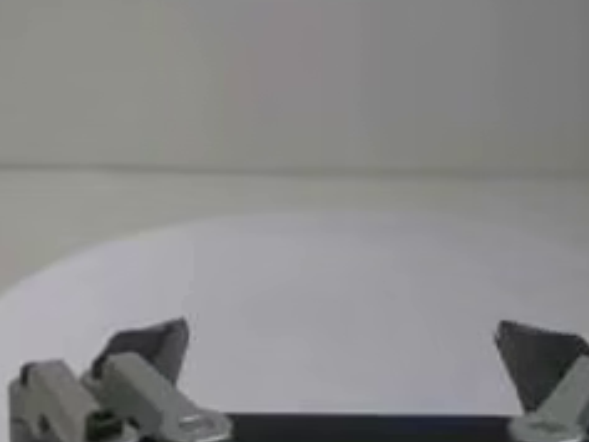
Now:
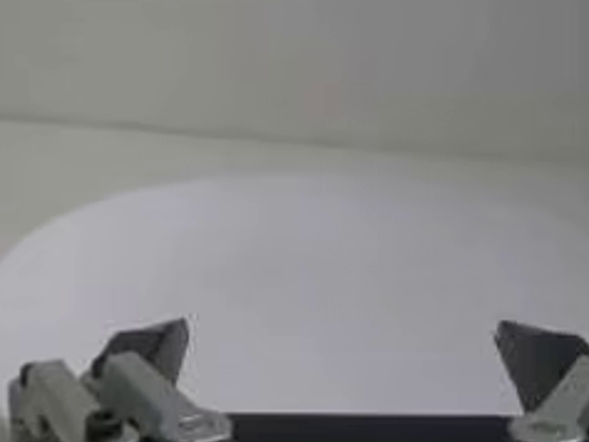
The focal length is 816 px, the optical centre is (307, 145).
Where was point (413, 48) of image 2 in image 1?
[404, 73]
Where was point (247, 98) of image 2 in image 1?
[236, 134]
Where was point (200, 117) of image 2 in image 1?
[189, 157]
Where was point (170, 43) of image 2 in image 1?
[154, 83]
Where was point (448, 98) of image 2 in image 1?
[443, 121]
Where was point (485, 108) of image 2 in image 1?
[483, 129]
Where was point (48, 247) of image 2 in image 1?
[20, 309]
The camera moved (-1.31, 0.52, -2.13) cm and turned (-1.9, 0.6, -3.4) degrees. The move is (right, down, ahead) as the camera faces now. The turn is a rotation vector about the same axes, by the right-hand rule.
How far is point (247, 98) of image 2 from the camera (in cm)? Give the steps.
Same point in image 1: (236, 134)
Lens distortion: small
Without the rotation = (236, 134) rotated by (1.9, -0.6, 3.4) degrees = (229, 102)
Shift in x = 229 - 247 = -18 px
Pixels from centre = 229 - 307 = -78 px
Depth = (focal length * move right - pixels from centre * move ahead) / shift = (816 * (-1.31) - (-78) * (-2.13)) / (-18) = (-1068.96 - 166.14) / (-18) = -1235.1 / (-18) = 68.6 cm
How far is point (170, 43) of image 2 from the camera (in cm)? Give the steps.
Same point in image 1: (154, 83)
Lens distortion: small
Without the rotation = (154, 83) rotated by (1.9, -0.6, 3.4) degrees = (149, 46)
Shift in x = 149 - 170 = -21 px
Pixels from centre = 149 - 307 = -158 px
Depth = (focal length * move right - pixels from centre * move ahead) / shift = (816 * (-1.31) - (-158) * (-2.13)) / (-21) = (-1068.96 - 336.54) / (-21) = -1405.5 / (-21) = 66.9 cm
